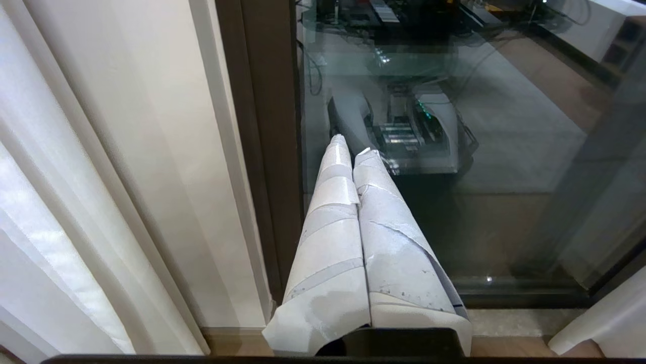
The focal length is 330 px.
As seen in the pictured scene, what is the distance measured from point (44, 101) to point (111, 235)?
0.609 ft

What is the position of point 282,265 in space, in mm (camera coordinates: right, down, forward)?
(-104, 197, 854)

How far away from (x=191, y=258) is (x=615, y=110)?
84.8cm

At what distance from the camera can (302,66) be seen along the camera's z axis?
50.6 centimetres

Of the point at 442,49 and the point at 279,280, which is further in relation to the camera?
the point at 279,280

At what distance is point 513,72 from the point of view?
0.53 m

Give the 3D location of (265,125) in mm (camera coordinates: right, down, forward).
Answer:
(-99, -110, 565)

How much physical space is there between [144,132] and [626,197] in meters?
0.98

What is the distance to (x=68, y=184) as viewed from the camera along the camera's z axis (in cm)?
36.7

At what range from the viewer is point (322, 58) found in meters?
0.50

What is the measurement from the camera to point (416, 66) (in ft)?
1.69

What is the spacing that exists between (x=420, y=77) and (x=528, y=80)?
183mm

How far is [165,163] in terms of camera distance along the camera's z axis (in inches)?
19.71

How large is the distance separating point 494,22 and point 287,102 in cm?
33.3

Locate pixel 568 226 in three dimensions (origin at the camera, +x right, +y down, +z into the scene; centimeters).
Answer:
(60.5, 9.0, 79.5)

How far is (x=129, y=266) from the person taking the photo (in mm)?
480

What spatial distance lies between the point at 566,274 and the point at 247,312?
93.3 cm

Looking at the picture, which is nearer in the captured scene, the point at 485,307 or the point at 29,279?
the point at 29,279

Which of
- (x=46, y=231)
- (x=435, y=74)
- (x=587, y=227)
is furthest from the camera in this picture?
(x=587, y=227)

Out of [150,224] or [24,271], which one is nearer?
[24,271]

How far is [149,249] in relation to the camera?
22.30 inches

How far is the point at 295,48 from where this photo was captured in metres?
0.48

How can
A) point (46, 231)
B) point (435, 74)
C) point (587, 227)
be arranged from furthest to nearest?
point (587, 227) → point (435, 74) → point (46, 231)
